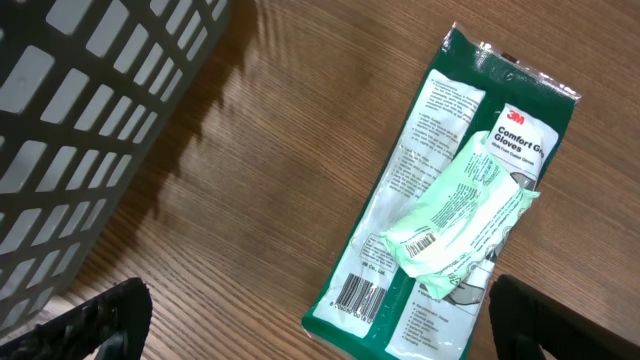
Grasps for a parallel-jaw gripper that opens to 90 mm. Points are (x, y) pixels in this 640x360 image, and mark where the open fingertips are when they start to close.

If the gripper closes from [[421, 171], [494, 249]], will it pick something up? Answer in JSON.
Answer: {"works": true}

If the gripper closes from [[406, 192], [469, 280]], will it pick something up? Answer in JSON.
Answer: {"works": true}

